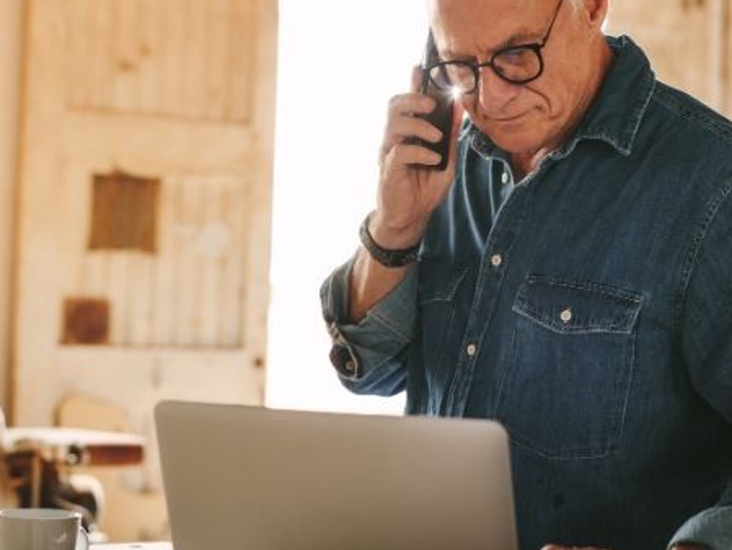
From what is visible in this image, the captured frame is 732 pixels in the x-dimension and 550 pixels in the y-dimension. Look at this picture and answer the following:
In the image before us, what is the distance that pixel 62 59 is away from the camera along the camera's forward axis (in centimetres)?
553

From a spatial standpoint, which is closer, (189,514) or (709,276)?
(189,514)

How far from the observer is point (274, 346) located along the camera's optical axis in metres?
6.37

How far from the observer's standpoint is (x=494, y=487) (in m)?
1.35

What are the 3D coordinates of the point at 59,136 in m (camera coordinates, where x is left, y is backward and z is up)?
(1.24, -5.52, 0.56)

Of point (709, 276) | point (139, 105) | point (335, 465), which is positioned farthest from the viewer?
point (139, 105)

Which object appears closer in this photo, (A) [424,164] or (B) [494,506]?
(B) [494,506]

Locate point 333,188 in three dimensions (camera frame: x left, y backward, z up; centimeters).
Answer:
(15, -638, 41)

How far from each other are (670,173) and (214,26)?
4366 millimetres

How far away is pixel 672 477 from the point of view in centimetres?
166

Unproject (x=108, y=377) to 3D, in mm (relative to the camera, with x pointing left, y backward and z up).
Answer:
(1062, -5625, -424)

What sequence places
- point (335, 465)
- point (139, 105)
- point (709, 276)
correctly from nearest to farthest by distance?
point (335, 465) < point (709, 276) < point (139, 105)

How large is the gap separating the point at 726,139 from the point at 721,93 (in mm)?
5599

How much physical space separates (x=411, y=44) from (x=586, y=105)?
4.83 metres

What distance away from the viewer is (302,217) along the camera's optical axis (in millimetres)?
6305

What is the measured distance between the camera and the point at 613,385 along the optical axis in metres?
1.67

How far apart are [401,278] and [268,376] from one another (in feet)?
14.3

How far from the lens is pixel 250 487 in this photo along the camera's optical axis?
4.35 ft

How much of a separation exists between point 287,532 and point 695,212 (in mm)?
651

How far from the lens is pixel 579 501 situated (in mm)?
1684

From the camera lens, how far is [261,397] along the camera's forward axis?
5.95 m

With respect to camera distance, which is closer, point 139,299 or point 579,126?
point 579,126

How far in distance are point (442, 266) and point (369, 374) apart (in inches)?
8.0
